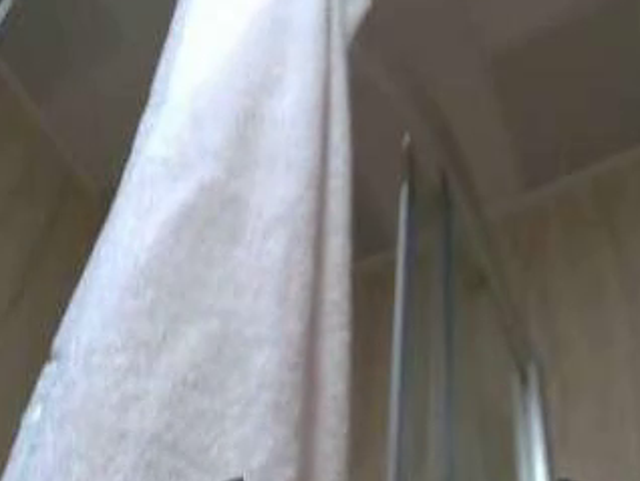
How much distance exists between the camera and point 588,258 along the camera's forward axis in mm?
1254

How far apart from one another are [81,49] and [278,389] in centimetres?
113.6

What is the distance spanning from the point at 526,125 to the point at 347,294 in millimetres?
921

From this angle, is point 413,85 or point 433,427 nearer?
point 433,427

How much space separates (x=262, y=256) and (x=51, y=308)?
42.67 inches

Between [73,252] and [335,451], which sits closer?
[335,451]

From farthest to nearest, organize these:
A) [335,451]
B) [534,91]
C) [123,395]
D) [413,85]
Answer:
1. [534,91]
2. [413,85]
3. [335,451]
4. [123,395]

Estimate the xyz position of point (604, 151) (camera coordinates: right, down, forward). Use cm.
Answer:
(59.1, -13.9, 132.8)

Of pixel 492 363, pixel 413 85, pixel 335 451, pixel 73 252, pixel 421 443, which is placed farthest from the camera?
pixel 73 252

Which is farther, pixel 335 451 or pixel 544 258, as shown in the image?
pixel 544 258

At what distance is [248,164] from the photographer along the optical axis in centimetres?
49.3

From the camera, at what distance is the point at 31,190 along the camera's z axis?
1414 millimetres

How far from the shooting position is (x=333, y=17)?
72.7cm

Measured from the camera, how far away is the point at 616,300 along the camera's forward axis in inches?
46.10

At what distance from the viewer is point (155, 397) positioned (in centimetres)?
34.8

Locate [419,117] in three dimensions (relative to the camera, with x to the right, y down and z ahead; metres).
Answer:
(0.137, -0.126, 0.900)

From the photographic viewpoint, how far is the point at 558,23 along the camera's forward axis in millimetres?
1202

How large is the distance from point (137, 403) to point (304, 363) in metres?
0.116

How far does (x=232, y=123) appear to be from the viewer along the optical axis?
51.0 centimetres

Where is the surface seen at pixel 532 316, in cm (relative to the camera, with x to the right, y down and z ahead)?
(41.5, 11.1, 125.2)

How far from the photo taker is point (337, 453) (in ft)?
1.408

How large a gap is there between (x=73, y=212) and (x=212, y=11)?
1.007 meters

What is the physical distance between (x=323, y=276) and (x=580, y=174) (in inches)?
40.71
